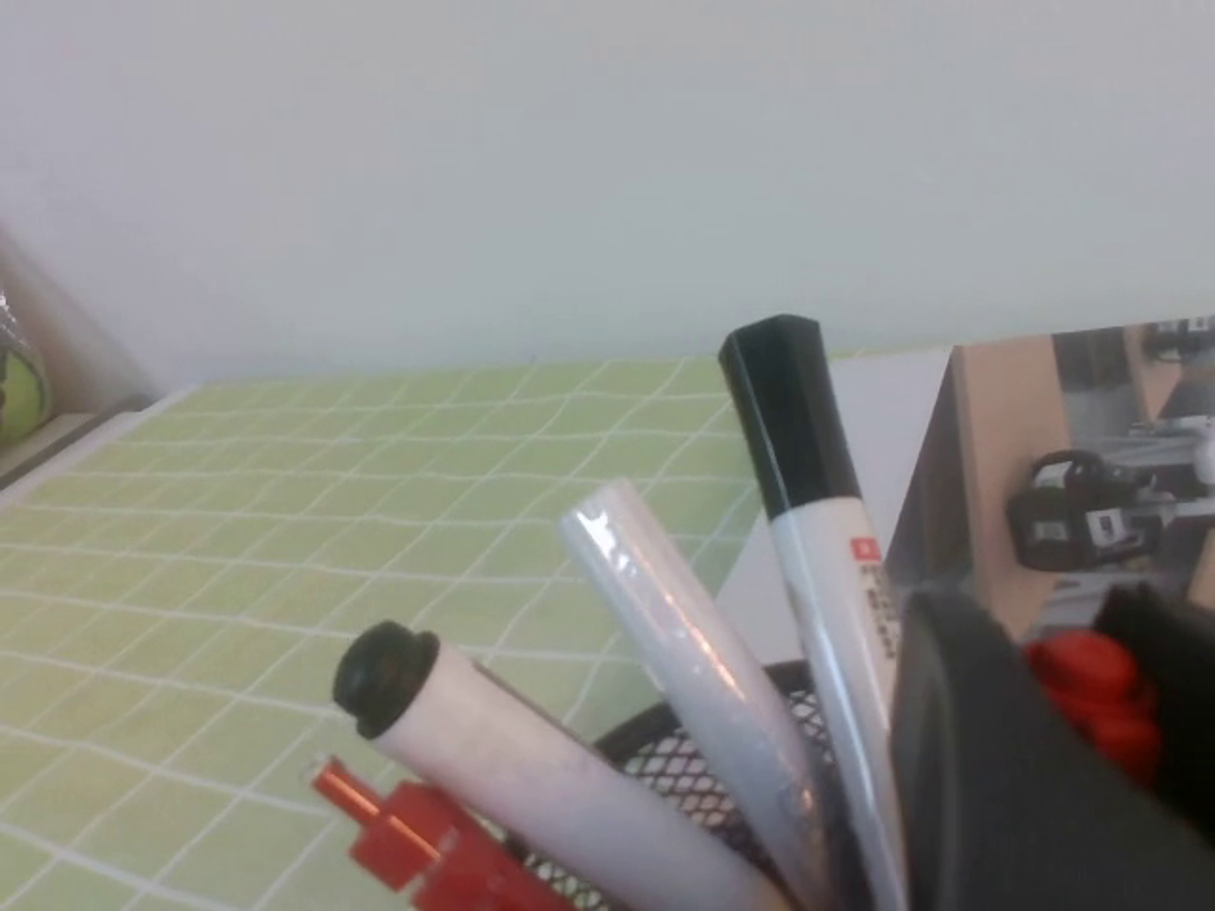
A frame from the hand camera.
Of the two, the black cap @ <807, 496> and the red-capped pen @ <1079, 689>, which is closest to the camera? The red-capped pen is closest.
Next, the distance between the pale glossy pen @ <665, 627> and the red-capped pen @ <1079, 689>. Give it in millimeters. Roughly 62 mm in a straight line.
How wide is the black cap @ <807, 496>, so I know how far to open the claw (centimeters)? About 1.4 cm across.
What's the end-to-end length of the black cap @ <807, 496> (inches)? About 1.1 in.
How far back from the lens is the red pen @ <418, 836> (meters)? Approximately 0.133 m.
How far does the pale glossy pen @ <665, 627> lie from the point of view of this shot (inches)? Close to 5.8 in.
